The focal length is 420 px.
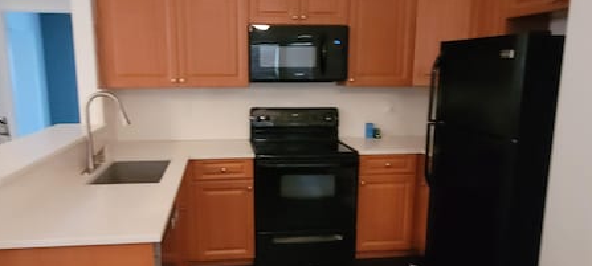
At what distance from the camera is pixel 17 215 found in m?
1.62

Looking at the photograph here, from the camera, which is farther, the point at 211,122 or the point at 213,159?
the point at 211,122

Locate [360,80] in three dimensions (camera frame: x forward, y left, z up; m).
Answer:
(3.28, -0.49, 0.40)

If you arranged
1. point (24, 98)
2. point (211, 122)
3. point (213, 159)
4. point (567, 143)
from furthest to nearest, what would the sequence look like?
point (24, 98) > point (211, 122) > point (213, 159) > point (567, 143)

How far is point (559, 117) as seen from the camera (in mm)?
1813

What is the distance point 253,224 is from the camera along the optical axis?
297 centimetres

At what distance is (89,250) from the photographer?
4.81 feet

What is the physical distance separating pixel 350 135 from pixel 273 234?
1.17m

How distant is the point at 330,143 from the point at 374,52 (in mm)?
780

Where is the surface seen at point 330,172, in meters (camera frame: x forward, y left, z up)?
(2.99, -0.24, -0.28)

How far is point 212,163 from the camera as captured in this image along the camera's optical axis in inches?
113

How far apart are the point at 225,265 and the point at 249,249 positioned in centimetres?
23

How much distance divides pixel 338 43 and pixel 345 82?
0.31m

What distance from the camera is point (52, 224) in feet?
5.06

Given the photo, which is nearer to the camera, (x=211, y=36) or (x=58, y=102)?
(x=211, y=36)

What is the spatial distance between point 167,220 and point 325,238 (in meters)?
1.62

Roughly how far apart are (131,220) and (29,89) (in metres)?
4.67

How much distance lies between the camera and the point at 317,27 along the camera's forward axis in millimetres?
3117

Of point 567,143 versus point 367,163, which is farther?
point 367,163

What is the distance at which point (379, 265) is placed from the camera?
3.16 meters

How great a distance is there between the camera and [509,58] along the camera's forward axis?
1996 mm

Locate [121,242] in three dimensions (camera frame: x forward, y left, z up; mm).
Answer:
(1467, 631, -396)

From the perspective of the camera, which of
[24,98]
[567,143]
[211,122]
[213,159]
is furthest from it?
[24,98]
